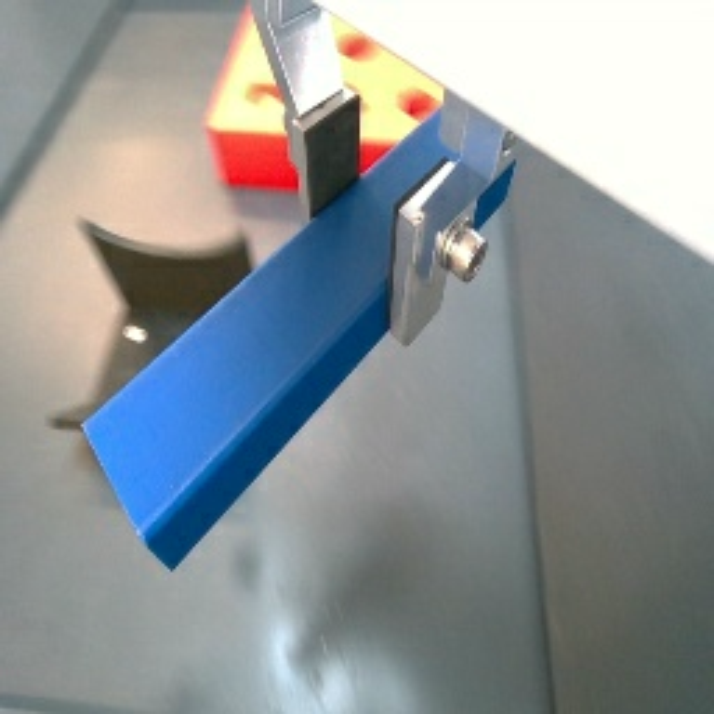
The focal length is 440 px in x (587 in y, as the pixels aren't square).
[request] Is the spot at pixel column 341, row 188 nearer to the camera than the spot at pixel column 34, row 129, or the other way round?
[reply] The spot at pixel column 341, row 188 is nearer.
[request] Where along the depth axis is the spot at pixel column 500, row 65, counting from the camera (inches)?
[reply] 2.5 in or so.
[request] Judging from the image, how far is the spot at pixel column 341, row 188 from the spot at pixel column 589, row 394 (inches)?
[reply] They're about 9.0 in apart.
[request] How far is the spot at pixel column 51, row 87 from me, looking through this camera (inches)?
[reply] Somewhere near 19.3 in.
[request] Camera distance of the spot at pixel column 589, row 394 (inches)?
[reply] The camera is 11.5 in from the spot at pixel column 589, row 394.
